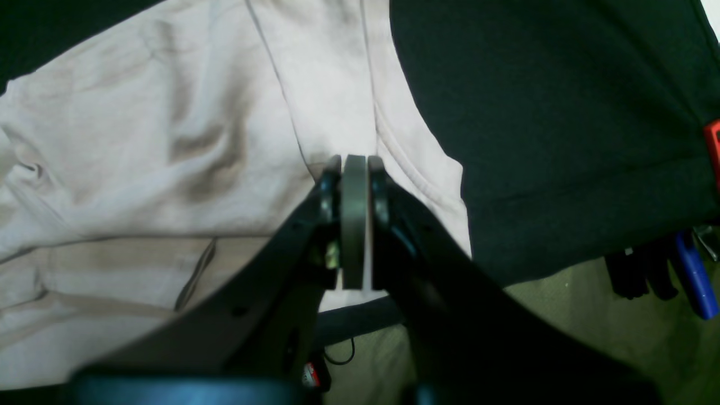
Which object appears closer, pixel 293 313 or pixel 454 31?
pixel 293 313

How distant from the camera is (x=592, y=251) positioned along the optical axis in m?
0.203

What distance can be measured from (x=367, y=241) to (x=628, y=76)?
0.218 m

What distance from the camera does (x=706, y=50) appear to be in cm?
19.3

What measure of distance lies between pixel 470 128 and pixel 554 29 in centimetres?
8.0

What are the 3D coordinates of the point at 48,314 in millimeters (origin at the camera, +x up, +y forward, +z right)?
(-73, 198, -204)

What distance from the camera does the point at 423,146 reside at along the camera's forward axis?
0.636 feet

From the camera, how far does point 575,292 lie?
857 mm

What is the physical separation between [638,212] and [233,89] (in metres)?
0.273

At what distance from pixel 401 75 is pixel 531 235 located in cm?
13.3

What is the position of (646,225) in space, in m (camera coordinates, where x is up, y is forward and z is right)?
(-0.015, 0.203, 0.190)

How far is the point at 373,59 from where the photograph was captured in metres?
0.191

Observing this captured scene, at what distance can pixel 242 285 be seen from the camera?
64 millimetres

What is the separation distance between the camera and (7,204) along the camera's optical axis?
7.67 inches

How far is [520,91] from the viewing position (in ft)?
0.635

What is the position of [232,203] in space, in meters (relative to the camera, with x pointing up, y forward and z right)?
(0.000, 0.191, -0.079)

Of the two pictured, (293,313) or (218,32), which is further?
(218,32)

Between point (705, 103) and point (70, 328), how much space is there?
44.3 centimetres

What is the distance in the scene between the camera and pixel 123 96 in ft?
0.628

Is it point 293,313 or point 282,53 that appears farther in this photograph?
point 282,53

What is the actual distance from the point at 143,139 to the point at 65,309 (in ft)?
0.405
